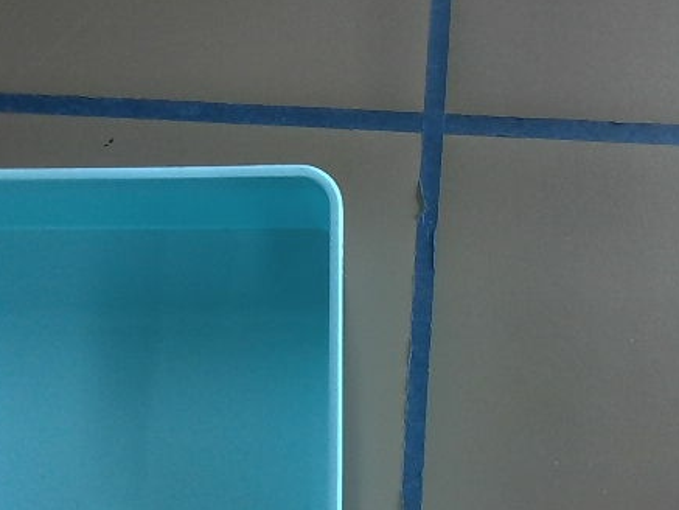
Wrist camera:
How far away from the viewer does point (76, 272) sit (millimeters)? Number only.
367
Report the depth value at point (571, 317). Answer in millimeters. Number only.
344
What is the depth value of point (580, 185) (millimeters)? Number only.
349
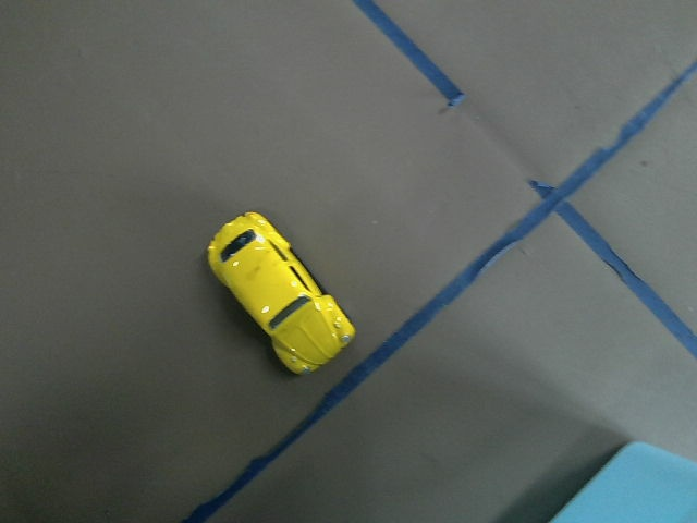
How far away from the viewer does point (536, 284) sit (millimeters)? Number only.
319
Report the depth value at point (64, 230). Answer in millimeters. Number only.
336
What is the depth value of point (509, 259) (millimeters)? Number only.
321
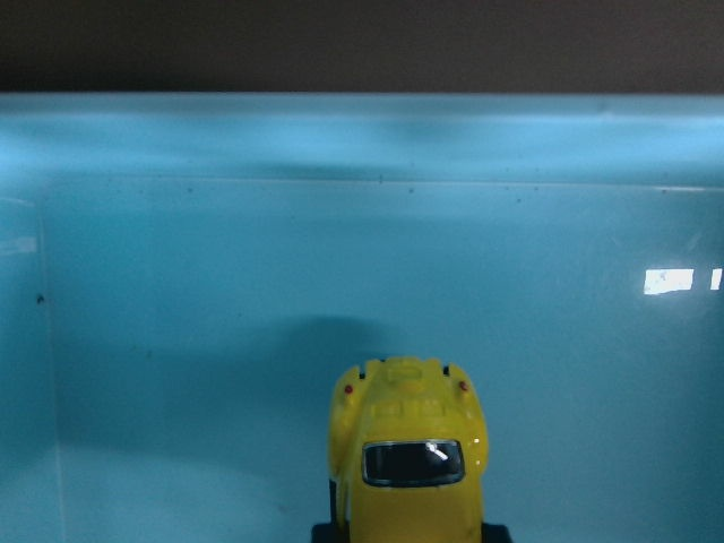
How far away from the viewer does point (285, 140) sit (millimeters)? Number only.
129
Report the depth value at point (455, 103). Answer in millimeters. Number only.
100
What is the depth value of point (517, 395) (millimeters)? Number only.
195
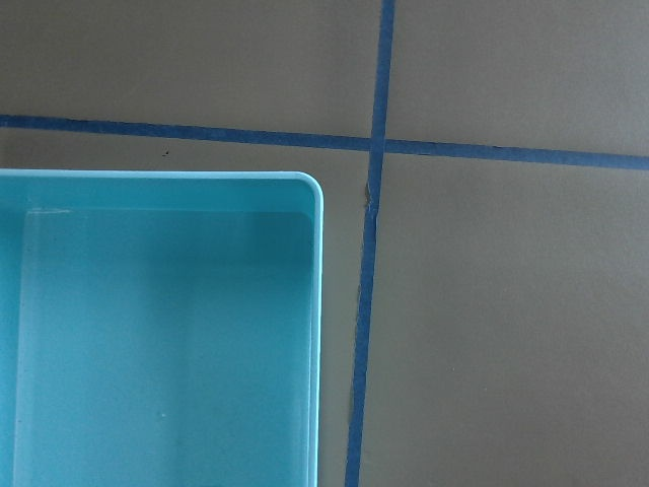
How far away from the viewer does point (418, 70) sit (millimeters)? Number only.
359
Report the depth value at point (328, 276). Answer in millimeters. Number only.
355
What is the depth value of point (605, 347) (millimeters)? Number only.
346
